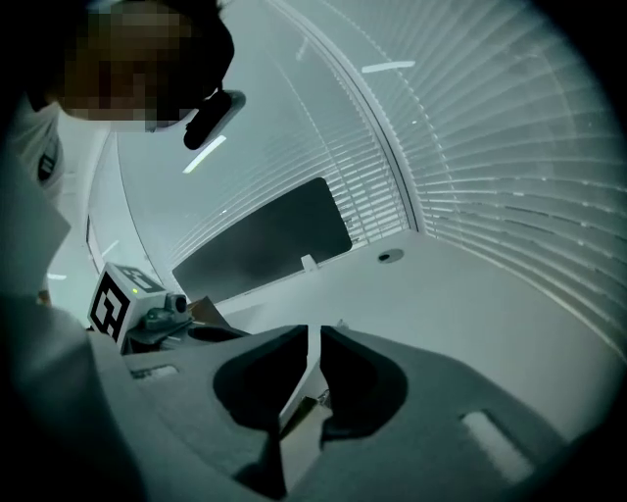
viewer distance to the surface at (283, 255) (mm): 452
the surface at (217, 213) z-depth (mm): 468
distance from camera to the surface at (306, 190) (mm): 388
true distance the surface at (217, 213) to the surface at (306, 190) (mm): 342
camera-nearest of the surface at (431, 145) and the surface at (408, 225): surface at (431, 145)
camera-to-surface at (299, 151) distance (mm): 398
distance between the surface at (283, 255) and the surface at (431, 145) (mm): 481
